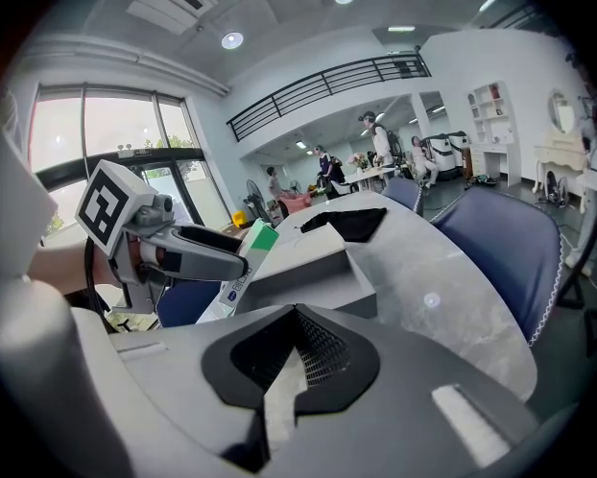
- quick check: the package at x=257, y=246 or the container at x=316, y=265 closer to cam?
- The package.
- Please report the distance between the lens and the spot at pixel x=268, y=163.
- 15.9 feet.
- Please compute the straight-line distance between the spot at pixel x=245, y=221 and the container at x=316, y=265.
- 11.1 feet.
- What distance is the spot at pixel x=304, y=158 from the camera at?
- 16.4 feet.
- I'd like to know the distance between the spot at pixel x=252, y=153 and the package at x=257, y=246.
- 15.4 feet.
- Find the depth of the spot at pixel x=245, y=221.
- 11.0 feet.
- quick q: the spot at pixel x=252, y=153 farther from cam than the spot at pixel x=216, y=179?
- Yes.
